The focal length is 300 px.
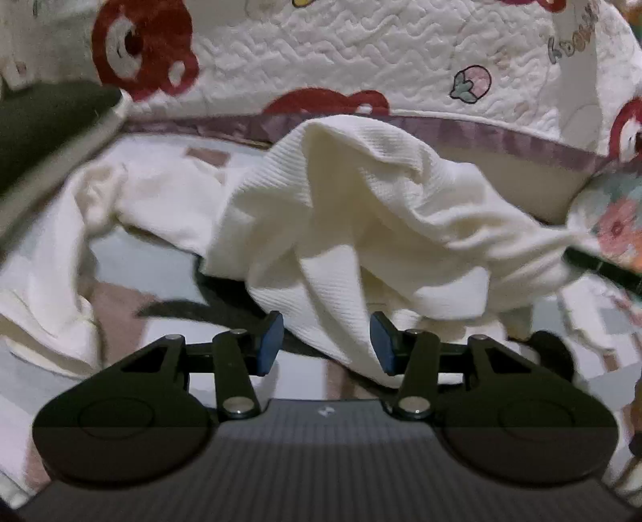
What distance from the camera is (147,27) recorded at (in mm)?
311

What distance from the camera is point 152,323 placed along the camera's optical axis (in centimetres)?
20.0

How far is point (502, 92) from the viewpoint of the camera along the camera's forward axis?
38.7 centimetres

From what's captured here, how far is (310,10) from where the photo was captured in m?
0.326

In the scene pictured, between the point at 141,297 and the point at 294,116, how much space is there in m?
0.349

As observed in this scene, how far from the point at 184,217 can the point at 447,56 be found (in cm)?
42.7

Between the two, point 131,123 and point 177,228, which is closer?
point 177,228

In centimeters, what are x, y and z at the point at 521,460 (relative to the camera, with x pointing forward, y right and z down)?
(3.9, 3.9, 4.2)

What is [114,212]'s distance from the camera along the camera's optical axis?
24.7 centimetres

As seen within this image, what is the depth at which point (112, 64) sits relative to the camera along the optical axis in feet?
1.124

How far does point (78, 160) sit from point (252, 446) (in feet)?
1.438

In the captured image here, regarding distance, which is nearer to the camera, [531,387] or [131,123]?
[531,387]

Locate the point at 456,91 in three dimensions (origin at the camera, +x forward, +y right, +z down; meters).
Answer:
(0.397, 0.208, -0.256)

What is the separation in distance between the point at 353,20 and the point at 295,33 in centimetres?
8.6

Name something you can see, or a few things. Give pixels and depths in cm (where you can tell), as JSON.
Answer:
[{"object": "dark cushion", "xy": [44, 129]}, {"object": "bed sheet", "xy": [133, 257], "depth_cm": 23.8}, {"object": "cream ribbed knit garment", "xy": [361, 225]}, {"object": "quilt", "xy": [361, 60], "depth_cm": 37.6}]

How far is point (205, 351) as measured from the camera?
91 mm

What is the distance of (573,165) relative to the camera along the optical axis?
0.427m

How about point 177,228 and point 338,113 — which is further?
point 338,113
